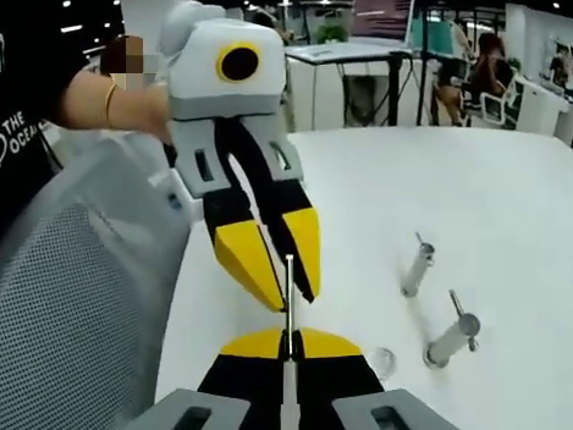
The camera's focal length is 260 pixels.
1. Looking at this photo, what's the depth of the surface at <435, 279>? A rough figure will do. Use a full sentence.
The z-distance from the camera to the surface at <435, 279> is 23 centimetres.
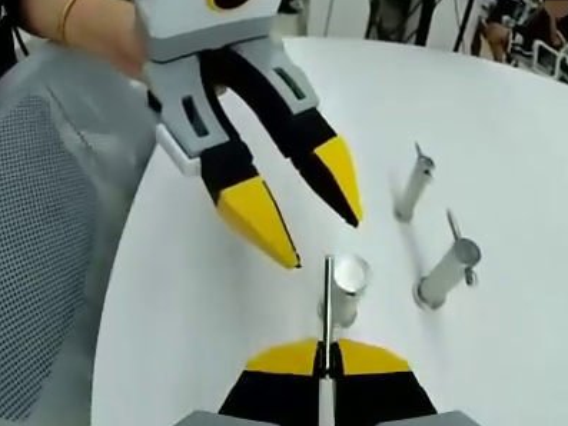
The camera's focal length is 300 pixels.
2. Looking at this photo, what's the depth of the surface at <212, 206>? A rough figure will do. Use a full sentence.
The z-distance from the camera to the surface at <212, 206> is 25 centimetres.
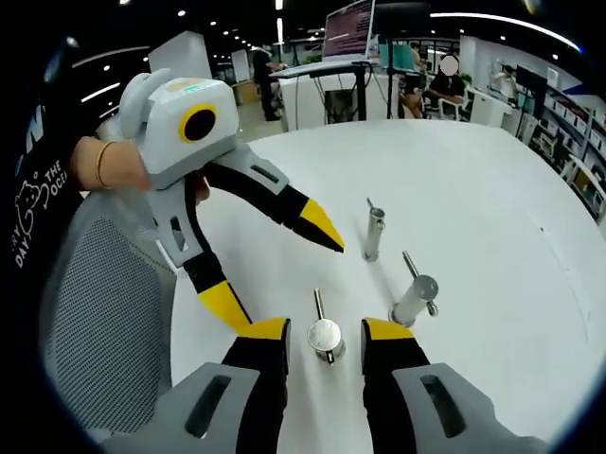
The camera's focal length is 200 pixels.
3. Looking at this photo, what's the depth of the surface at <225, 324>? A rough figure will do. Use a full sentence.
The z-distance from the camera to the surface at <225, 324> is 17 centimetres.
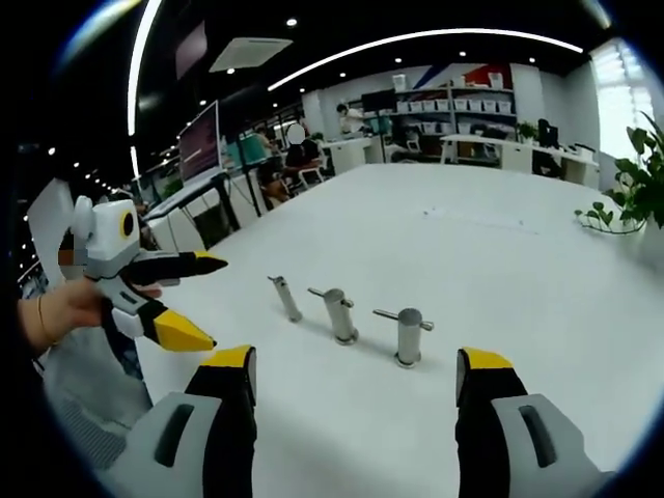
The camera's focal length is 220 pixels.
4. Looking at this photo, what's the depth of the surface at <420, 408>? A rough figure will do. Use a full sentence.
The z-distance from the camera to the surface at <420, 408> is 14 centimetres.
